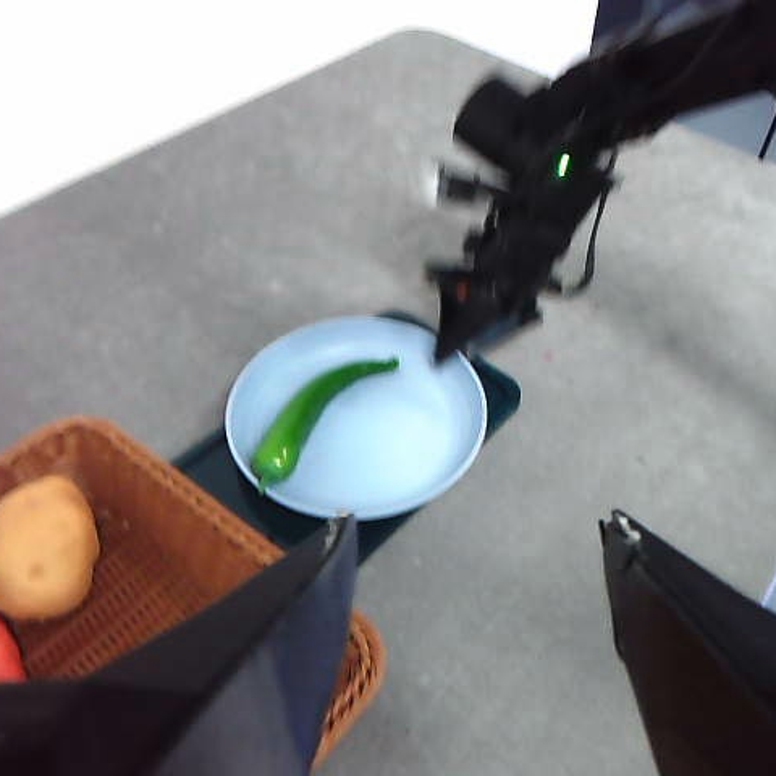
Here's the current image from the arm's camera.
Operator: Were the pale yellow fruit at pixel [37, 545] swapped with the green pepper at pixel [274, 459], would the pale yellow fruit at pixel [37, 545] move toward the left side of the frame?
Robot: No
Operator: If the image is given a quarter turn counterclockwise, would the pale yellow fruit at pixel [37, 545] end up below or above the green pepper at pixel [274, 459]?
Robot: Below
